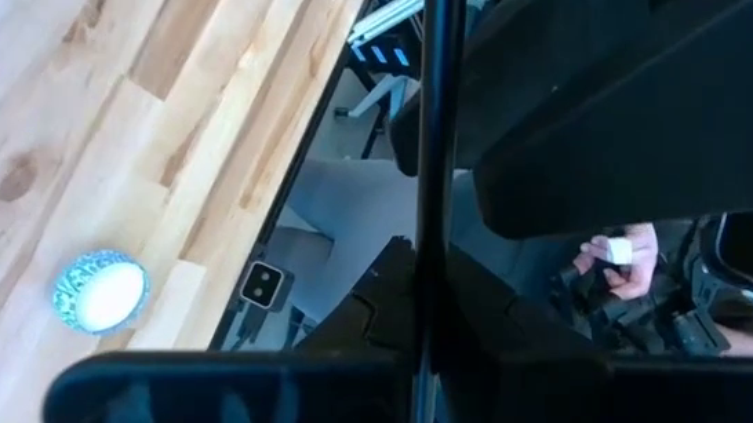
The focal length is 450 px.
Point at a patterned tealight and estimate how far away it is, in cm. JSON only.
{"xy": [102, 284], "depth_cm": 33.4}
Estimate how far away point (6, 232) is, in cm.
29.9
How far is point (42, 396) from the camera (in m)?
0.34
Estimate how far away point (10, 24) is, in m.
0.28
